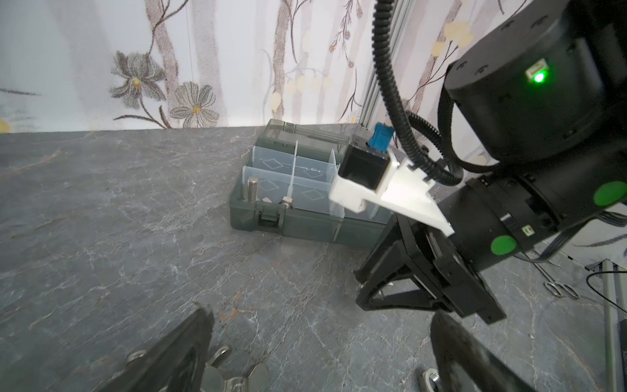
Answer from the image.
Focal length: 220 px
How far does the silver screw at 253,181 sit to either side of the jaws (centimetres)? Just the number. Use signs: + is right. -8.9
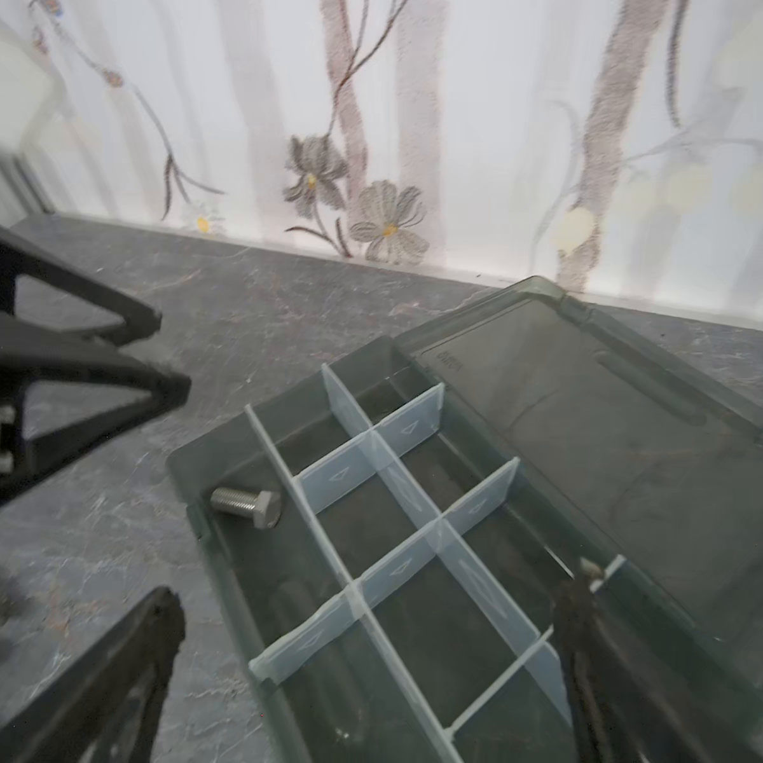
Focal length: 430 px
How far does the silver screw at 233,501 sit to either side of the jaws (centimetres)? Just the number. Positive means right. -9.0
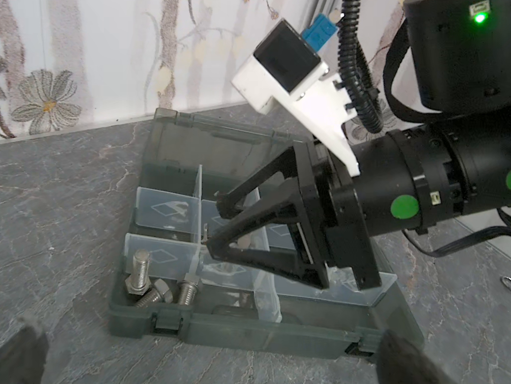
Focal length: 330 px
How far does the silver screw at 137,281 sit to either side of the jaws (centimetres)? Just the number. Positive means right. -6.5
